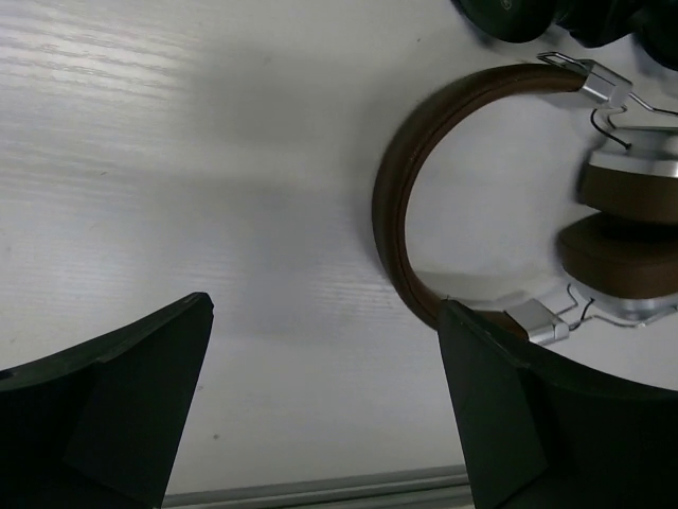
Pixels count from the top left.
2 inches: is the spot at x=191, y=361 farther than that from the camera? Yes or no? Answer: yes
What distance is the spot at x=286, y=37 from the camera at? Answer: 7.4 inches
Looking at this photo, what's the depth of the spot at x=445, y=312? Answer: 5.4 inches
Along the viewing direction, how far away is the spot at x=666, y=156? Answer: 8.2 inches
